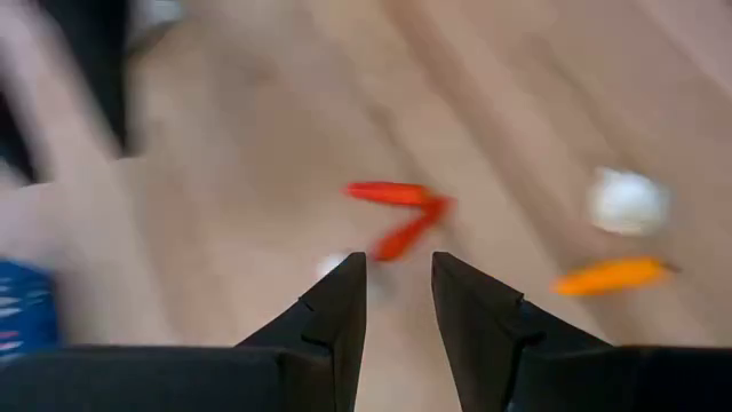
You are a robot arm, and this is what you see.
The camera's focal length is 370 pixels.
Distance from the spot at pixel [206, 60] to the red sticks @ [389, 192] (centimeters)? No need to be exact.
approximately 18 centimetres

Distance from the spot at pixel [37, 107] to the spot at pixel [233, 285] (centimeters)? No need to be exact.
approximately 24 centimetres

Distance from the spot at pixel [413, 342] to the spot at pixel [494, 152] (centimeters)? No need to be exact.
approximately 12 centimetres

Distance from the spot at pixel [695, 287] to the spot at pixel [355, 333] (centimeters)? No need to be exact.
approximately 21 centimetres

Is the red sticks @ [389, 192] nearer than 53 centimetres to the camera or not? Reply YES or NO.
YES

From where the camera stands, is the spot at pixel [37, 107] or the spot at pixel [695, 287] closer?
the spot at pixel [695, 287]

